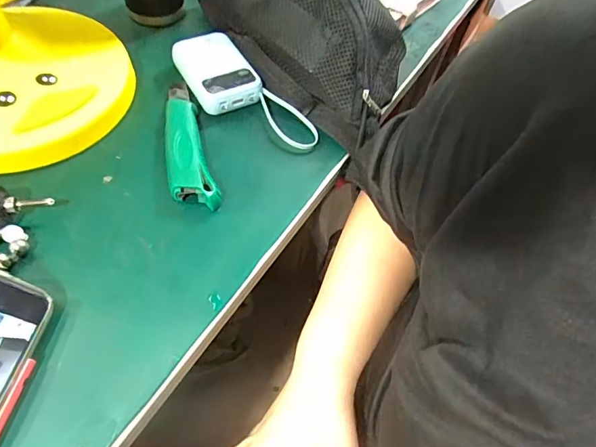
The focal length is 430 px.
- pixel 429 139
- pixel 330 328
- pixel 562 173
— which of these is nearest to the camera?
pixel 562 173

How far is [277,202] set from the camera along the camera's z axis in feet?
1.281

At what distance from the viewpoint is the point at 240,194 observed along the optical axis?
1.282 ft

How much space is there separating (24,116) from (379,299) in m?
0.344

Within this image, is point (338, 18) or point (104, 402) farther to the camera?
point (338, 18)

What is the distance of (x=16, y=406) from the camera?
277 millimetres

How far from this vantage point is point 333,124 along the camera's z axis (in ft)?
1.411

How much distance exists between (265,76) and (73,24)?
19.8 cm

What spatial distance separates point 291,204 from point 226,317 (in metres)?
0.118

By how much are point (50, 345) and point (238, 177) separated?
0.201 meters

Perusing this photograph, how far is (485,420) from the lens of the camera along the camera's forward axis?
19.2 centimetres

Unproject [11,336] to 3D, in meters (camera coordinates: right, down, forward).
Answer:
(-0.188, 0.075, 0.283)

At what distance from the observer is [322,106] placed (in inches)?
17.17

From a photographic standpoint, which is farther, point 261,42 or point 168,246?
point 261,42

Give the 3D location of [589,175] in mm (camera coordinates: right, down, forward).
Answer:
(107, -18, 155)

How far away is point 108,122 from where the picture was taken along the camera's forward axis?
0.412 m

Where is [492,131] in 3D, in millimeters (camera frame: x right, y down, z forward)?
(89, -42, 195)

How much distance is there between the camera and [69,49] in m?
0.422

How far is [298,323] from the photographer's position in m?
1.102

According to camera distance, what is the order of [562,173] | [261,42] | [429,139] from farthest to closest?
[261,42], [429,139], [562,173]

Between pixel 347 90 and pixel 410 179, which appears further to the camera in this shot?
pixel 347 90

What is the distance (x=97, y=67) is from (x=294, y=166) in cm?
21.3

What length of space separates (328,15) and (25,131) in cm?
29.0
